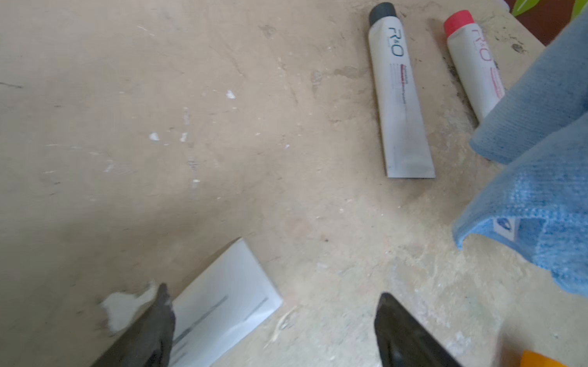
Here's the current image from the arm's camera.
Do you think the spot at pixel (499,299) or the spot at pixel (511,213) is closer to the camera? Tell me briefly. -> The spot at pixel (511,213) is closer.
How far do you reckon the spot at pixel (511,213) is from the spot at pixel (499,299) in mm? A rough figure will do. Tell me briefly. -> That's roughly 135 mm.
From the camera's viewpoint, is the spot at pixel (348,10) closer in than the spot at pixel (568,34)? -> Nope.
